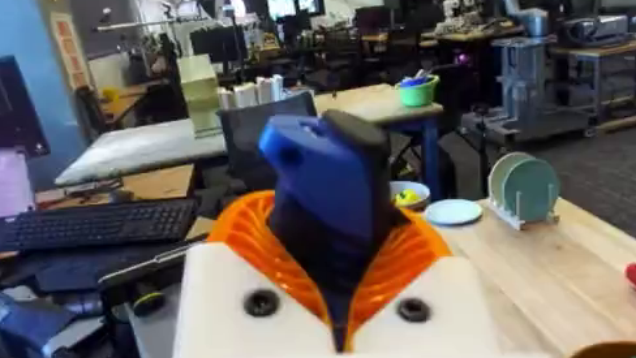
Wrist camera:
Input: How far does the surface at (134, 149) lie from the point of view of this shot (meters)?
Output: 2.447
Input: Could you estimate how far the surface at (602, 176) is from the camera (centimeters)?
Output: 323.5
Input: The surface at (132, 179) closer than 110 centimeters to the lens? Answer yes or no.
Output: No.
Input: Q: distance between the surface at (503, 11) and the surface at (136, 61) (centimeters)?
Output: 390.2
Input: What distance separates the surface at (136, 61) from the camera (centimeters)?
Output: 539.7
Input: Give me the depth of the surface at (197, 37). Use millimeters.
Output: 4871
